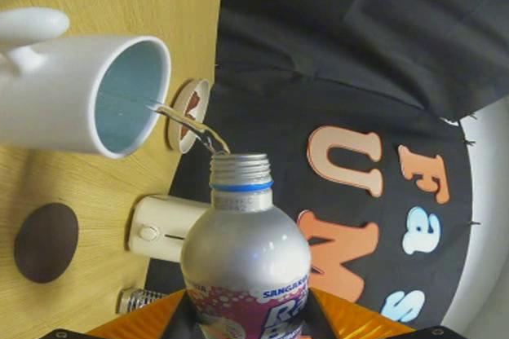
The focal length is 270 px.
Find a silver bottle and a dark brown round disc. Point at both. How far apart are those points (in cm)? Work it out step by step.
Silver bottle: at (247, 252), depth ≈ 10.5 cm
Dark brown round disc: at (48, 235), depth ≈ 22.4 cm
Difference in the image plane ≈ 20.6 cm
Depth difference = 22.4 - 10.5 = 11.9 cm
Total distance = sqrt(difference in the image plane^2 + depth difference^2) = sqrt(20.6^2 + 11.9^2) = 23.8 cm
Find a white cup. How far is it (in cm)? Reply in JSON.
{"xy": [59, 95], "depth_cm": 9.6}
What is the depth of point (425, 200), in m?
0.857
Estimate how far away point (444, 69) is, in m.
0.629
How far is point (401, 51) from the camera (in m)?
0.624
